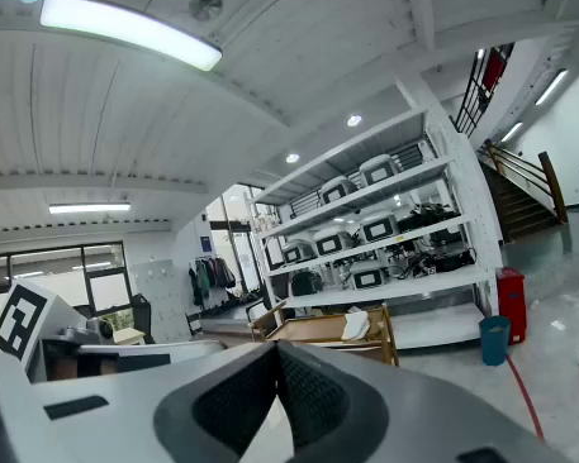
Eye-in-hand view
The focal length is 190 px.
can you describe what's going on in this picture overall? it's a tilted, wide-angle view of a workshop-like indoor space with a white ceiling and bright lights. a tall white shelf holds several bulky pale cases and some dark gear, with clothes hanging near the windows and a staircase off to the right. the dark gripper pokes in at the bottom, and nobody is clearly visible.
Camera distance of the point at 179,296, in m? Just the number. 3.60
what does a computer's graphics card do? it handles the calculations for drawing images and video and sends the picture to the display.
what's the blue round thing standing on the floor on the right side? it looks like a blue trash bin.
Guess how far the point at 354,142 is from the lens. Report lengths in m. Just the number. 1.47
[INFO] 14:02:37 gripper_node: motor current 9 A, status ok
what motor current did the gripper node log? it logged a motor current of 9 A.
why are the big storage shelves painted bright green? the big storage shelves are actually white, not green.
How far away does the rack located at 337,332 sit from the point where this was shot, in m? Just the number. 0.85
